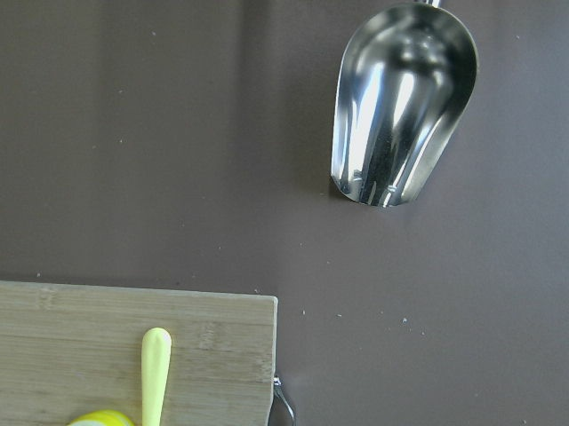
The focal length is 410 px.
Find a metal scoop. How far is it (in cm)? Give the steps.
Location: (410, 61)
Endpoints: (338, 86), (459, 117)
Size in the image = sqrt((459 - 338)^2 + (117 - 86)^2) = 125 px
True size ≈ 9.4 cm
Depth = focal length * true size / size in the image = 410 * 9.4 / 125 = 30.8 cm
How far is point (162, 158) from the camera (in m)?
0.349
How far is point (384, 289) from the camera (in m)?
0.335
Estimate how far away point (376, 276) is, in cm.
33.6
